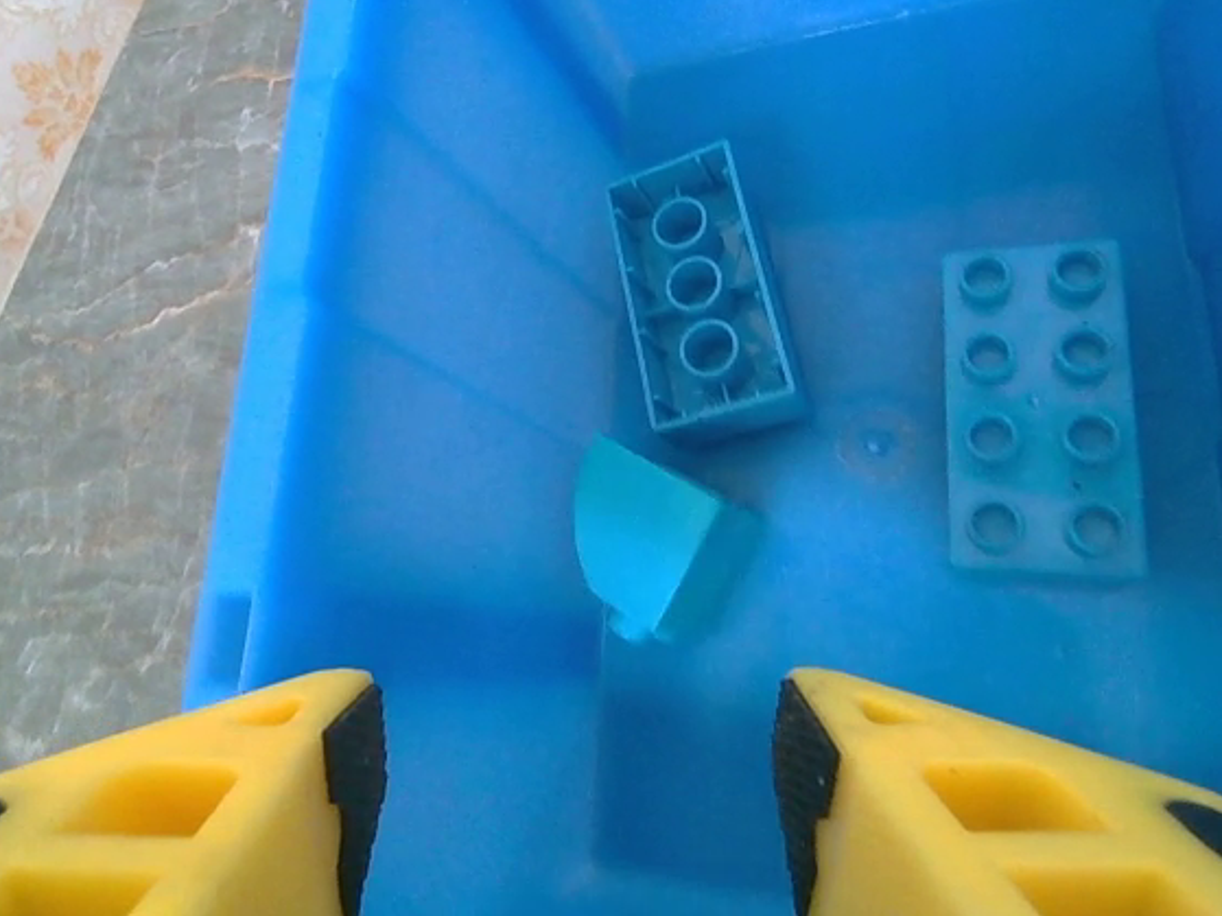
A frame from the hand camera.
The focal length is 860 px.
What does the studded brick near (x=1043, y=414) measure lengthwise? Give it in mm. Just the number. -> 63
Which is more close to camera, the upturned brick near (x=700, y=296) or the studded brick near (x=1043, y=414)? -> studded brick
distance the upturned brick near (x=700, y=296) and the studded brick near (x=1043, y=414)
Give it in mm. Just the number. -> 76
